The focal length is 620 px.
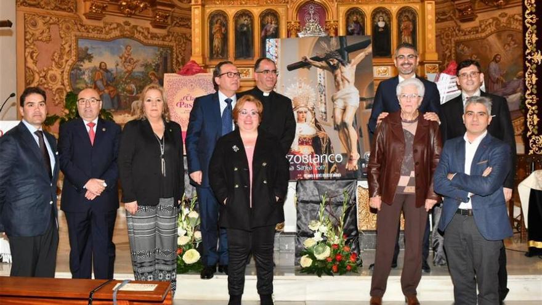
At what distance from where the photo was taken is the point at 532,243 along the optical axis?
5.36 m

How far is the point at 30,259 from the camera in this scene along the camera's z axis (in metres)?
3.84

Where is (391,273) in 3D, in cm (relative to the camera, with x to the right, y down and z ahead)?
(94, 94, 482)

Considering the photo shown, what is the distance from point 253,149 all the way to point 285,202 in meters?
1.78

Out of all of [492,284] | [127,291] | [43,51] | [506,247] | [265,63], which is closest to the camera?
[127,291]

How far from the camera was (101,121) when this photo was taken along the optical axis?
436 cm

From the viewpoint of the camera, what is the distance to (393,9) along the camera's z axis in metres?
10.5

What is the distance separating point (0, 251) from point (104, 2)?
6.60 meters

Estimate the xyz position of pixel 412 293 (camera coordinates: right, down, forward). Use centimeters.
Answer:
(97, 96, 421)

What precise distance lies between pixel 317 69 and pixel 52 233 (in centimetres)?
293

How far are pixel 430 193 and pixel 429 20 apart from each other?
6752mm

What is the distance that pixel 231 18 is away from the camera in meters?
10.5

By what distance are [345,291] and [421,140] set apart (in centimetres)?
136

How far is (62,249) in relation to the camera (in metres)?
6.16

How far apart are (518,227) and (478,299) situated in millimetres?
3375

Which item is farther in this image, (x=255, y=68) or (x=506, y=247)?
(x=506, y=247)

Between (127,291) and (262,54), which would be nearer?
(127,291)

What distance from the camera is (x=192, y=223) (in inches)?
200

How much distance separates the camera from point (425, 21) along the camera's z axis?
10195mm

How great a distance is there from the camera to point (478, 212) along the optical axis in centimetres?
376

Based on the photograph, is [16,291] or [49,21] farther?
[49,21]

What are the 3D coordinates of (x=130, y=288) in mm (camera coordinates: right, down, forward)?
(-504, 486, 2207)

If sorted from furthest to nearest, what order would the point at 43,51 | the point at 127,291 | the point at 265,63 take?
the point at 43,51
the point at 265,63
the point at 127,291
